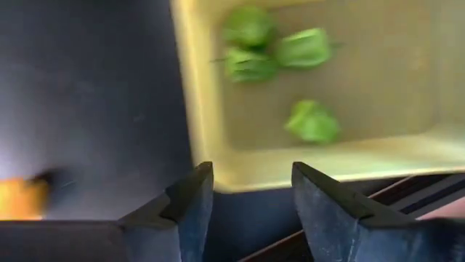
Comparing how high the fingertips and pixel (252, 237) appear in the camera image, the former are higher.
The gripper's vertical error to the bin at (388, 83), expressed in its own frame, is 0.03 metres up.
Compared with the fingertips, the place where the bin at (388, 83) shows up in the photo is higher.
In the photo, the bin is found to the right of the gripper.
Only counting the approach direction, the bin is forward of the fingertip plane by 0.08 metres.
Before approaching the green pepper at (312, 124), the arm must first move 0.04 metres to the right and 0.01 metres up.
